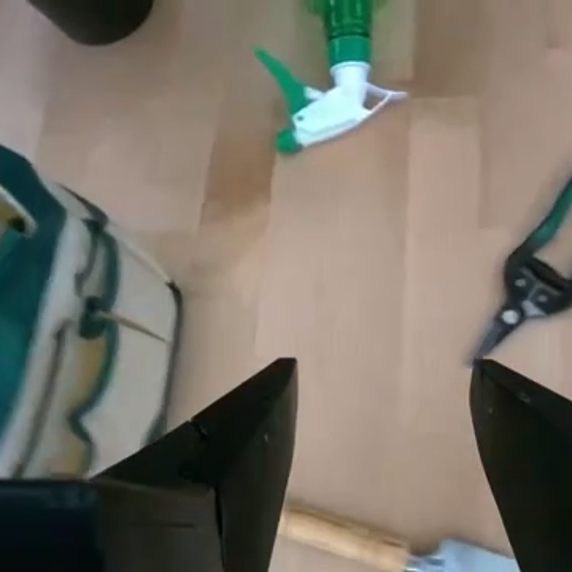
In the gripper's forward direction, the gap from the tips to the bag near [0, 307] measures 8.0 centimeters.
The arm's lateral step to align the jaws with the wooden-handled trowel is 1.8 centimeters to the left.
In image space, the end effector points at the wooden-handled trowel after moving down.
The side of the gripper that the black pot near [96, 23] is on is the left.
